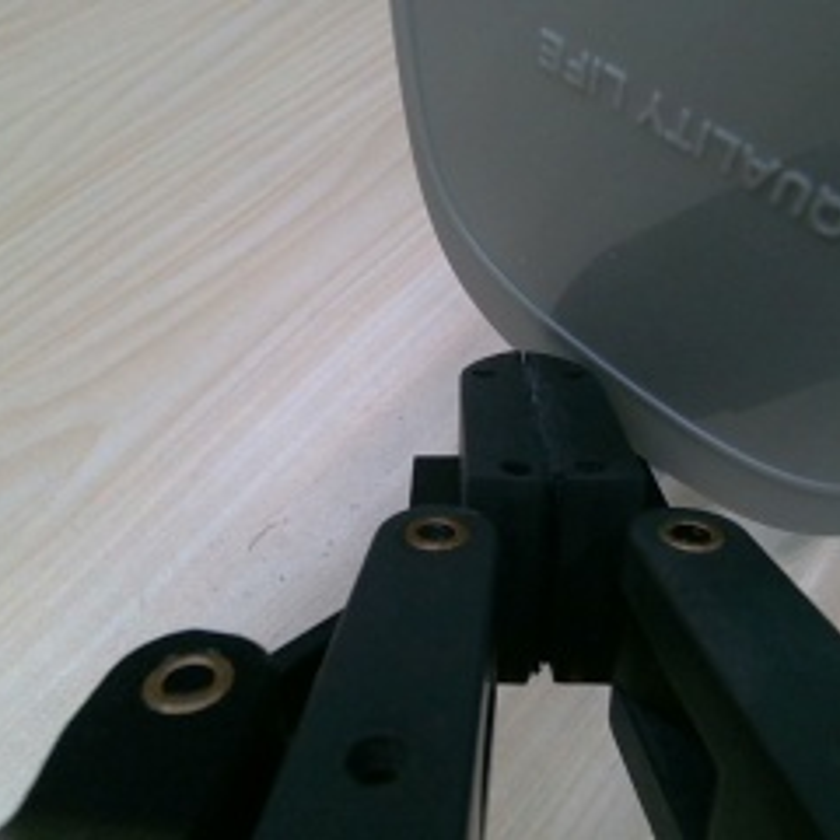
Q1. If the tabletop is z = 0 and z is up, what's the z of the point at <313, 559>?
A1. Its height is 0.0 cm.

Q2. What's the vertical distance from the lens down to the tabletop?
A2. It's 18.3 cm up.

